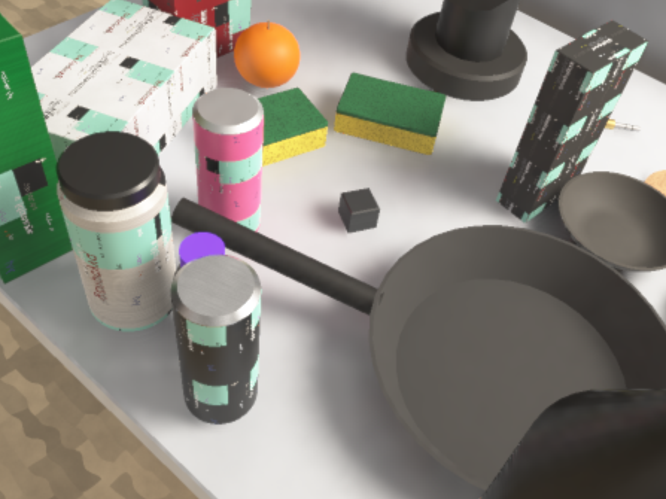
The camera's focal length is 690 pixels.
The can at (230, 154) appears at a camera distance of 20 inches.
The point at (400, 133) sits 27 inches from the camera.
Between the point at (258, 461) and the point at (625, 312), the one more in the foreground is the point at (258, 461).
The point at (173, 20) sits 27 inches from the camera.
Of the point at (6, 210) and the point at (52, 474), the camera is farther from the point at (52, 474).
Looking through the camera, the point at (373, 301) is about 21 inches away.
